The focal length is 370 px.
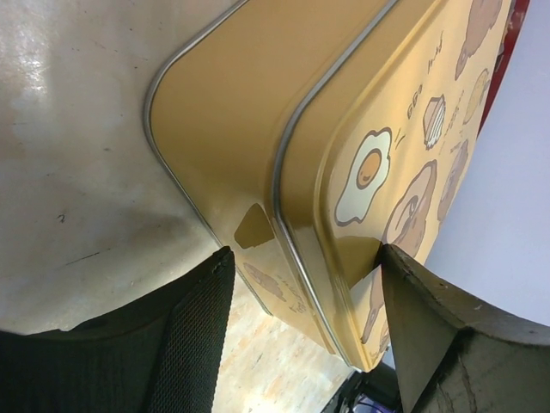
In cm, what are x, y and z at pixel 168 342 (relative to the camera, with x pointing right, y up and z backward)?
(-2.1, -2.7, -7.6)

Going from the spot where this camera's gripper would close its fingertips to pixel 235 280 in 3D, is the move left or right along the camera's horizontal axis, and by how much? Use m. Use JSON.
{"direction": "left", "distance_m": 0.033}

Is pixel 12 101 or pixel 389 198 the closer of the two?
pixel 12 101

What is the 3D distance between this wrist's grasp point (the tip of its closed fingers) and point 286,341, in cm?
15.5

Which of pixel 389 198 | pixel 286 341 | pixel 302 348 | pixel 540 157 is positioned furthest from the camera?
pixel 540 157

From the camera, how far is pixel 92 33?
93 mm

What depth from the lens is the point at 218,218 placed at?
128 millimetres

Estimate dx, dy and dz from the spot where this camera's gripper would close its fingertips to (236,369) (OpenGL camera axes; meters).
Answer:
(-0.036, -0.080, -0.081)

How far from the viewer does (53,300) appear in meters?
0.113

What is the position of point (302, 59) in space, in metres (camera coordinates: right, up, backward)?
(0.008, 0.039, -0.098)

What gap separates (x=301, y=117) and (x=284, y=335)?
0.216 m

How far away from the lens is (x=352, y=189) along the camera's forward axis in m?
0.098

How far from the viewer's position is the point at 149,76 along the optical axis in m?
0.109

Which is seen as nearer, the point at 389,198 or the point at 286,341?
the point at 389,198

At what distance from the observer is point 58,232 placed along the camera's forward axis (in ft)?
0.348

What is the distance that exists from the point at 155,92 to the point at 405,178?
0.295 feet

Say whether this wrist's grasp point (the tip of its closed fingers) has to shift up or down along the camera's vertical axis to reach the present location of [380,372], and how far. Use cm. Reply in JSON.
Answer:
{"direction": "down", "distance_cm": 25.5}

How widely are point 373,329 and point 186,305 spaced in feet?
0.351

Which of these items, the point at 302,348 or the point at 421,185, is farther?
the point at 302,348

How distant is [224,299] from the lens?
0.129 metres

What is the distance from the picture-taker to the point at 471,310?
8.2 cm

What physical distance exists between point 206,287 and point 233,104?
51 mm

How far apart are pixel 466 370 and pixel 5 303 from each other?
0.113 m

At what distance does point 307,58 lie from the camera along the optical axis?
0.098 metres

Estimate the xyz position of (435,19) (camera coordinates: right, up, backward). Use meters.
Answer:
(0.046, 0.054, -0.103)

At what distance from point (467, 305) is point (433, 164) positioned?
97mm

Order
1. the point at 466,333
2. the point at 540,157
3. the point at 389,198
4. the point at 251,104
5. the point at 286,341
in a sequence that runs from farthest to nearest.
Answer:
the point at 540,157 > the point at 286,341 > the point at 389,198 > the point at 251,104 > the point at 466,333
